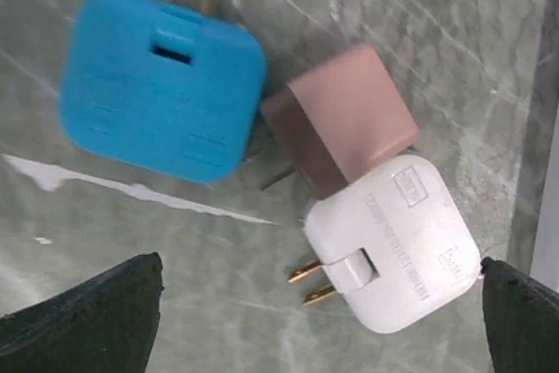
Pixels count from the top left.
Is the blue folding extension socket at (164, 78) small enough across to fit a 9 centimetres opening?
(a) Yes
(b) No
(a) Yes

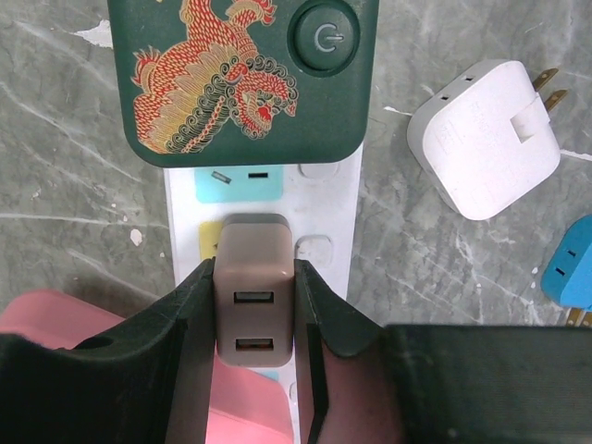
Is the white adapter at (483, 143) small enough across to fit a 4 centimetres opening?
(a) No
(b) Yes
(a) No

